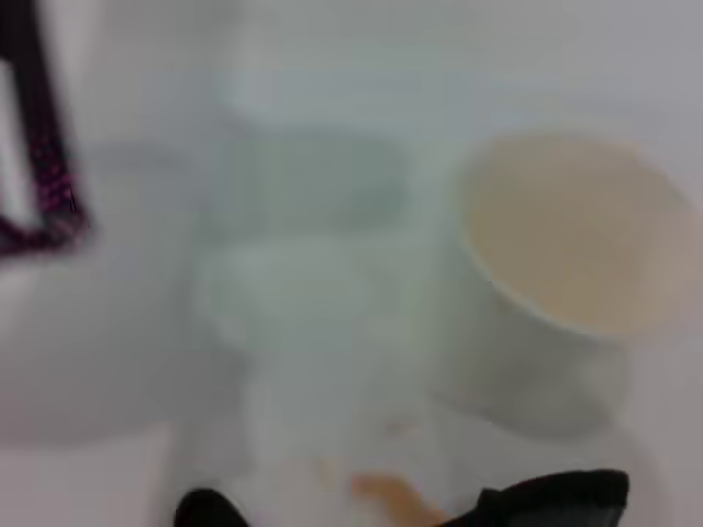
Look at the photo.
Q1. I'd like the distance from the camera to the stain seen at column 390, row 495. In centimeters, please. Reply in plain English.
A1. The stain seen at column 390, row 495 sits about 23.5 cm away.

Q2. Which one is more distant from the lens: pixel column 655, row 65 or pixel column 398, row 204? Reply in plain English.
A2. It would be pixel column 655, row 65.

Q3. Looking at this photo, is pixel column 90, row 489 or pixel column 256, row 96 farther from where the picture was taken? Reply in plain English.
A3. Pixel column 256, row 96.

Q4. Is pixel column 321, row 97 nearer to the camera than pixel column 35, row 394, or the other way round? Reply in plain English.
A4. Pixel column 35, row 394 is closer to the camera.

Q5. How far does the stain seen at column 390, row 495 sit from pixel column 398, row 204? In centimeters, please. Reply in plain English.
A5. That's roughly 12.9 cm.

